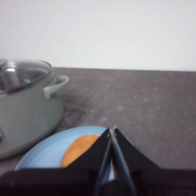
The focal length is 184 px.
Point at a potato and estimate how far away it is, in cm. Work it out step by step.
Pixel: (80, 148)
Edges: (61, 161), (94, 134)
Span in the image = √((94 - 61)² + (161 - 134)²) = 43 px
Real span ≈ 7.0 cm
Distance = focal length · real span / span in the image = 184 · 7.0 / 43 = 30.0 cm
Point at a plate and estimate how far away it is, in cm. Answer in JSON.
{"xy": [47, 153], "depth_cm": 34.8}
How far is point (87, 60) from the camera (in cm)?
86.2
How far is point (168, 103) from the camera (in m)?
0.509
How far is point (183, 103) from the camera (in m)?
0.503
